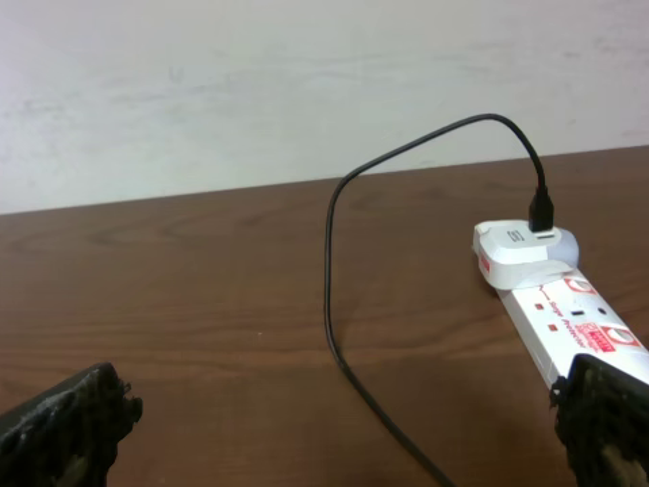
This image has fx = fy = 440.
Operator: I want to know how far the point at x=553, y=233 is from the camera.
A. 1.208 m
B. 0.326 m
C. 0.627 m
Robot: B.
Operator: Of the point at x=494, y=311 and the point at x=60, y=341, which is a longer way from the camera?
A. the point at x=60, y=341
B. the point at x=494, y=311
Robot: A.
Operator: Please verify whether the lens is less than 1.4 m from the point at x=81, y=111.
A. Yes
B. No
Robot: A.
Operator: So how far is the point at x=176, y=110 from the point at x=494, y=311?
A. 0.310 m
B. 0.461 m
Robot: B.
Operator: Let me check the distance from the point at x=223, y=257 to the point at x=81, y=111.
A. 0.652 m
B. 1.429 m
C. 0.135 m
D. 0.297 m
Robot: D.
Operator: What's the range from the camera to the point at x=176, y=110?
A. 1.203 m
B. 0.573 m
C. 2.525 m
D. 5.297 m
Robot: B.
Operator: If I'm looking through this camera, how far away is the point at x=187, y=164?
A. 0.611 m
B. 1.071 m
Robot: A.
